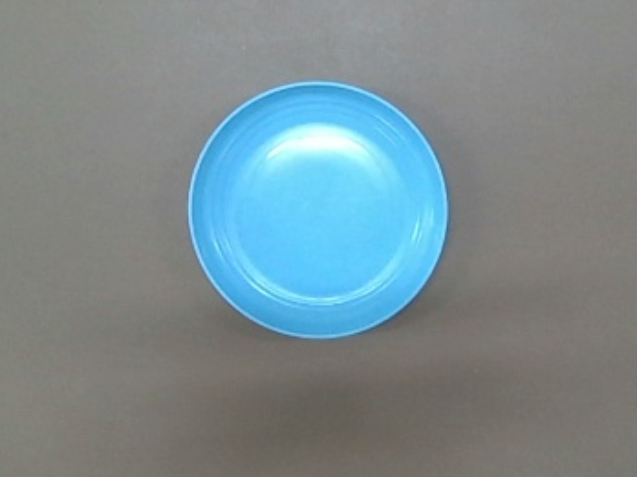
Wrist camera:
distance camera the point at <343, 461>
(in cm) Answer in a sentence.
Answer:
The distance between the lens and the point at <343, 461> is 59.2 centimetres.
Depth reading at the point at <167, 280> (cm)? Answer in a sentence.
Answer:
Measured from the camera, the point at <167, 280> is 57.7 centimetres away.
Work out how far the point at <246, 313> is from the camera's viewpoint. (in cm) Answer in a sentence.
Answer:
Looking through the camera, the point at <246, 313> is about 55.3 centimetres away.
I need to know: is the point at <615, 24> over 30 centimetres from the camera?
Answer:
yes
